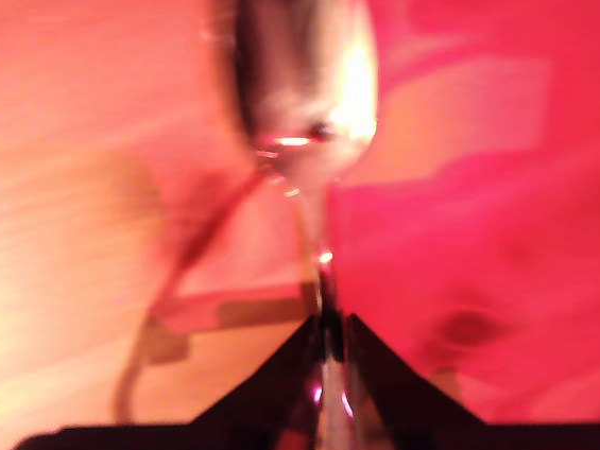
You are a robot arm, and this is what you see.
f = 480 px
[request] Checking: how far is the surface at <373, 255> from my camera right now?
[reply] 14.6 cm
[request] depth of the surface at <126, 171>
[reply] 13.7 cm
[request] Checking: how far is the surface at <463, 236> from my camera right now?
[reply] 14.7 cm
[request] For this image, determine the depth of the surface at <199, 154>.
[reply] 13.8 cm
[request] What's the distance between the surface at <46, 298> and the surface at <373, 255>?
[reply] 9.5 cm
